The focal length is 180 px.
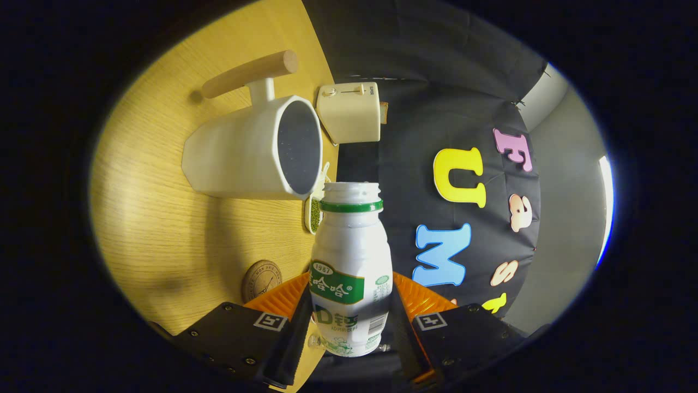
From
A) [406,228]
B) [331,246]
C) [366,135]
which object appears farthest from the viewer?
[406,228]

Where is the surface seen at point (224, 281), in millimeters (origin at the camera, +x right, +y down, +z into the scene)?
(-116, 81, 117)

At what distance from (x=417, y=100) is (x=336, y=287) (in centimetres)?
97.3

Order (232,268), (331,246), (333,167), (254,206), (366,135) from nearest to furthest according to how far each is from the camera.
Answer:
1. (331,246)
2. (232,268)
3. (254,206)
4. (366,135)
5. (333,167)

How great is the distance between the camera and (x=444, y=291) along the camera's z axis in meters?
0.663

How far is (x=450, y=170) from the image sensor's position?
0.695 meters

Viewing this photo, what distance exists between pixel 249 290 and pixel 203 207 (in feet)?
0.351

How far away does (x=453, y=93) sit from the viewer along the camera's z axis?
0.707 metres

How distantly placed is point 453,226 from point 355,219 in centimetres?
74.0

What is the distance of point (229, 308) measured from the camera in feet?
0.202

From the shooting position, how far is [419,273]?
677 mm

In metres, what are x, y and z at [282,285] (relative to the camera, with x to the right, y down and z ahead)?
(-0.051, 0.068, 0.111)

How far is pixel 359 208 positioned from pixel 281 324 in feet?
0.255

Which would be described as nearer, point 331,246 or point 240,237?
point 331,246

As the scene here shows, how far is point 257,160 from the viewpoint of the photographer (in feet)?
0.219

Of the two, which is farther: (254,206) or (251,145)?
(254,206)

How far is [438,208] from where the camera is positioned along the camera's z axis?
0.689 m

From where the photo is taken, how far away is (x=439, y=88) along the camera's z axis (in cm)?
71.4

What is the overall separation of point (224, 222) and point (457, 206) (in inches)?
31.25

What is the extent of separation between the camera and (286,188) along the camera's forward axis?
75mm

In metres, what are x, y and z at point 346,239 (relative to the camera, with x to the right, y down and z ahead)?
(-0.003, 0.021, 0.088)

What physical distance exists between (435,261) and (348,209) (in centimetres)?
74.6
